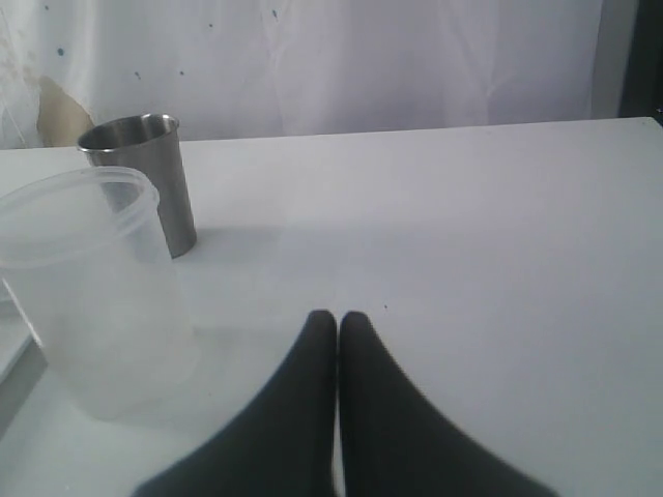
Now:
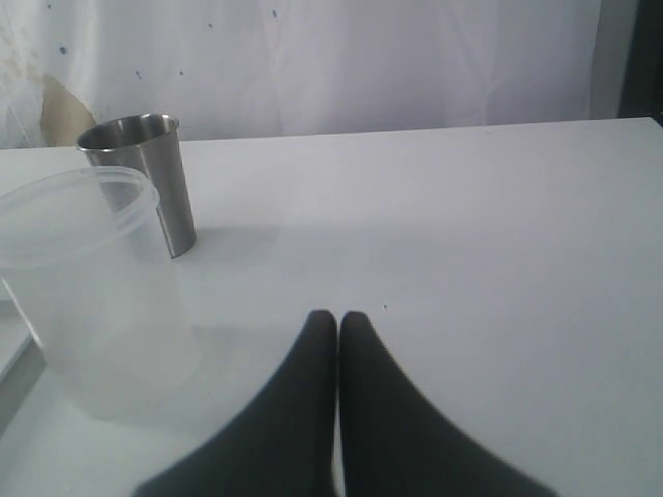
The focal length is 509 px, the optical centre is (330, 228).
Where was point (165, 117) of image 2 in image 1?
[165, 117]
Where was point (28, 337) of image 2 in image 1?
[29, 337]
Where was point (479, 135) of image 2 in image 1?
[479, 134]
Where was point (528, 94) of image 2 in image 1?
[529, 94]
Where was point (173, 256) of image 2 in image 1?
[174, 256]
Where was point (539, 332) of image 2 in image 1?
[540, 332]
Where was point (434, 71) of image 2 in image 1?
[434, 71]
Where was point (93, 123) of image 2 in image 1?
[91, 124]
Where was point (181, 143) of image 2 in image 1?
[182, 143]
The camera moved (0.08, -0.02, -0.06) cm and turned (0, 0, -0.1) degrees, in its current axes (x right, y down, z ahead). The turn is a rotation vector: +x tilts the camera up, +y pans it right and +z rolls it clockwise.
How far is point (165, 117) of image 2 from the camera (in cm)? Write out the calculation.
Match in image 1: (165, 117)
Lens distortion: small
Without the rotation = (165, 117) rotated by (0, 0, 0.1) degrees = (165, 117)
Disparity in x = 165 − 165 = 0 px, too small to triangulate
Depth by eye ≈ 47.4 cm
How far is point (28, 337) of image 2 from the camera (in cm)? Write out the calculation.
Match in image 1: (29, 337)
Lens distortion: small
Without the rotation = (29, 337) rotated by (0, 0, 0.1) degrees = (29, 336)
Disparity in x = 29 − 28 = 1 px, too small to triangulate
Depth by eye ≈ 38.3 cm
